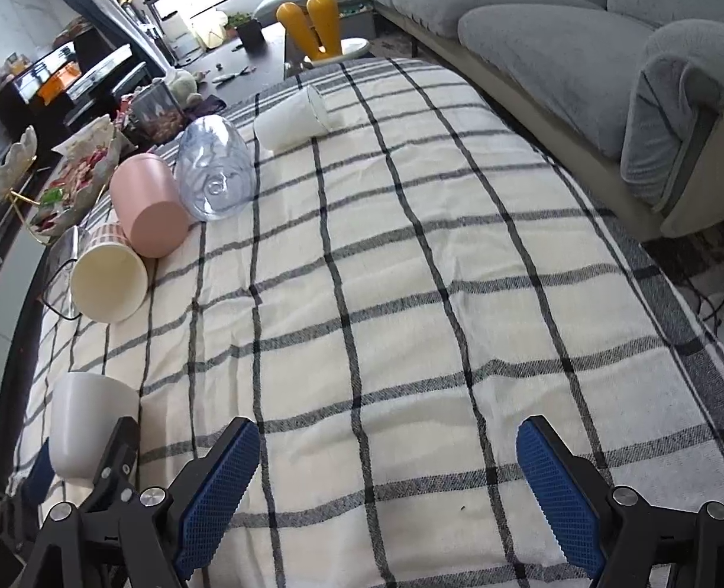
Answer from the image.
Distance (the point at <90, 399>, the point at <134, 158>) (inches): 9.8
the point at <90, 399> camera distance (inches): 6.7
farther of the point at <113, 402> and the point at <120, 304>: point at <120, 304>
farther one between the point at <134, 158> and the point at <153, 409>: point at <134, 158>
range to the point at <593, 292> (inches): 6.9
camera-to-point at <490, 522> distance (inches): 5.2
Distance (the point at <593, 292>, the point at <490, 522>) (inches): 5.3
